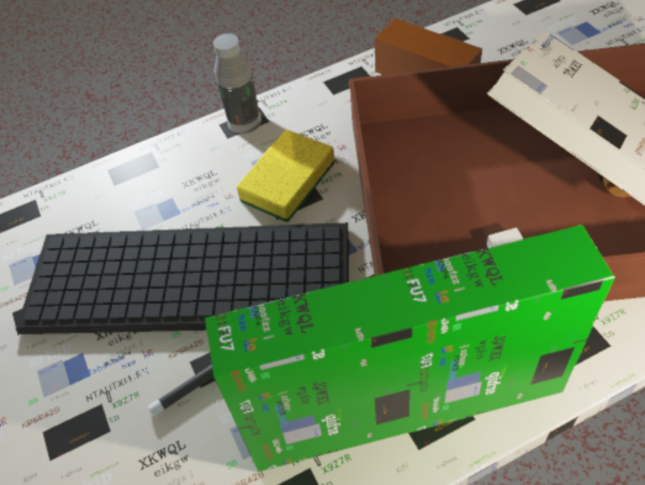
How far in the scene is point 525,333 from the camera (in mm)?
539

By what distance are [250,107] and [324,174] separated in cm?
13.3

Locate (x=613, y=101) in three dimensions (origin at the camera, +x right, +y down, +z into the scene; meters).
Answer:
(0.300, -0.145, 0.719)

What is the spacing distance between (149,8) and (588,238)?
2.104m

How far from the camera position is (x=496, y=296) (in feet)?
1.638

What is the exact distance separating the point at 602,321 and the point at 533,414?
127 mm

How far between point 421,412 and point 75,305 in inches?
15.25

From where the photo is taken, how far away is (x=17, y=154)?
1.935 metres

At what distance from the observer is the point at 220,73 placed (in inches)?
32.74

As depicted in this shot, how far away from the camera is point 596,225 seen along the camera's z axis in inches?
30.12

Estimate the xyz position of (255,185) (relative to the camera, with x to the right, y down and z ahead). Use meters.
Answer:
(-0.078, -0.067, 0.809)

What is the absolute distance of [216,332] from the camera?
1.642 feet

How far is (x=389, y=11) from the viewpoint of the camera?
2.181 m

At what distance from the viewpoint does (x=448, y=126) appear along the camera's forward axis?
875mm

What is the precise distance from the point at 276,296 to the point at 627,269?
345 mm

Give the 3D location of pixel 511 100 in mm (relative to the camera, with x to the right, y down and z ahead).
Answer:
(186, -140, 687)

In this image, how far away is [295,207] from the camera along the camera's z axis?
808mm

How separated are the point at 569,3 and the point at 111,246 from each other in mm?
728
